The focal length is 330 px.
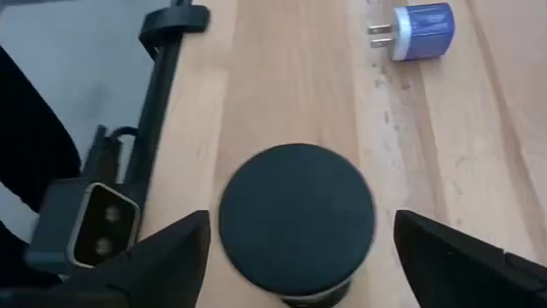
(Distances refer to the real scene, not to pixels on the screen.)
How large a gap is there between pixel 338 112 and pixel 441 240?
15.0 centimetres

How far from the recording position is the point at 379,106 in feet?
0.723

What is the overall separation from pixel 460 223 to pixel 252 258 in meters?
0.143

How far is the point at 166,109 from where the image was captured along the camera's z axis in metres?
0.243

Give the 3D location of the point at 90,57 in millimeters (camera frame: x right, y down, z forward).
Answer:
(-803, -420, 1447)

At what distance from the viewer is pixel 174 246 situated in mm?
76

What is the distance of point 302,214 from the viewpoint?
9.1 cm

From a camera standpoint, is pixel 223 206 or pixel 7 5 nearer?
pixel 223 206

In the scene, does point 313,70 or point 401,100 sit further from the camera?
point 313,70

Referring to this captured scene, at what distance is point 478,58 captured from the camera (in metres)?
0.228

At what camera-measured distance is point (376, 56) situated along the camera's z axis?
240 mm

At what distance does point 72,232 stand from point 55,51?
5.596 ft

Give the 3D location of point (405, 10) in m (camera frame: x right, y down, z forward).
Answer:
(0.084, -0.091, 0.215)

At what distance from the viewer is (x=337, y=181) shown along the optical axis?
0.094 m

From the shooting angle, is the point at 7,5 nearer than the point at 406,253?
No

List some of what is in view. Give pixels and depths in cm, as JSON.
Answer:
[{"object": "black top cap", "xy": [296, 221], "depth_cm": 9.0}]

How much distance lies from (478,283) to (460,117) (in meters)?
0.167

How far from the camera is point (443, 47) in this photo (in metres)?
0.222
